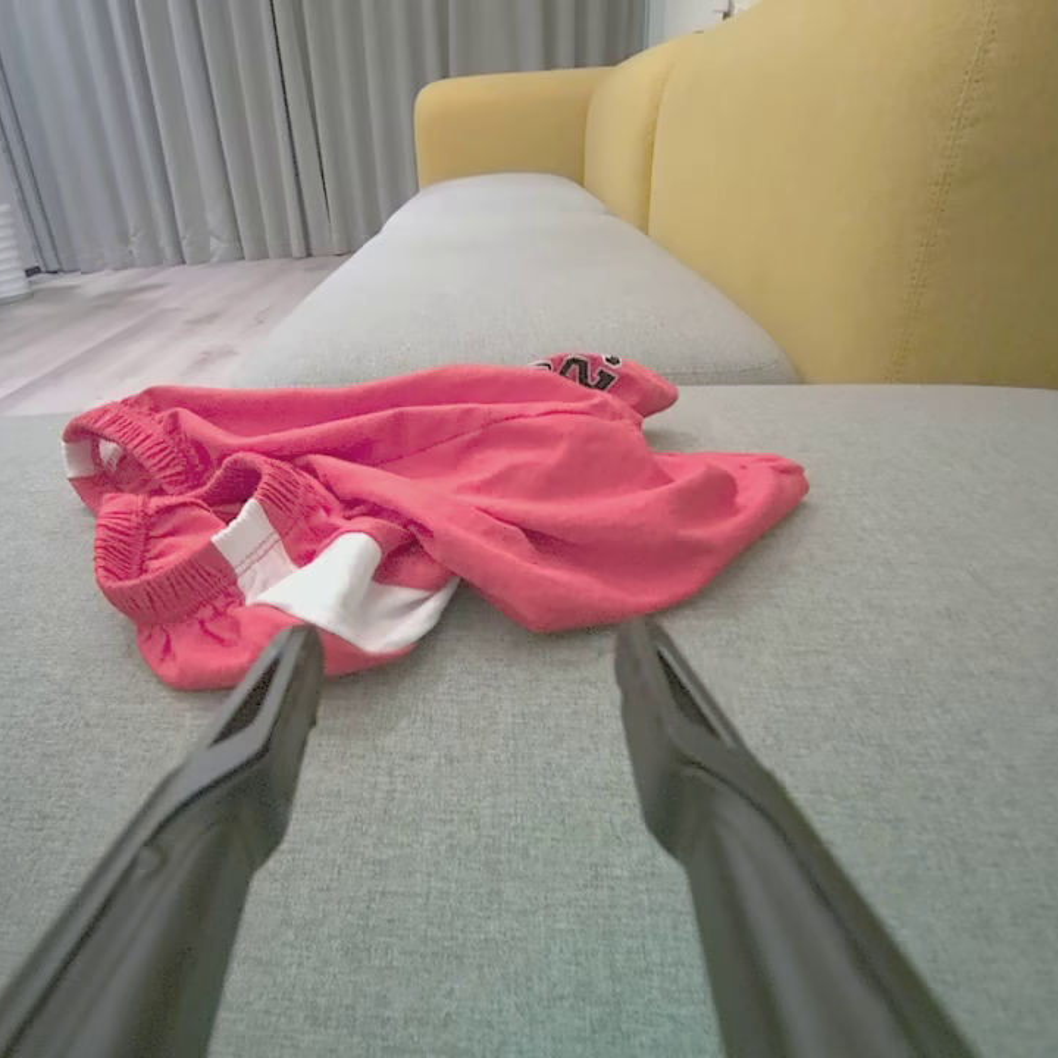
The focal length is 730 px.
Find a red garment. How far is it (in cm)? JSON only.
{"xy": [303, 504], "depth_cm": 25.9}
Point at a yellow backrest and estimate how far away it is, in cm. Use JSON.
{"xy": [982, 185], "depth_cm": 52.2}
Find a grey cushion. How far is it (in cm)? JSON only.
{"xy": [1041, 651], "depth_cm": 24.0}
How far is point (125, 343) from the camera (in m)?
2.33
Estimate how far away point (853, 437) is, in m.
0.39
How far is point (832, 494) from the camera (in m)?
0.33
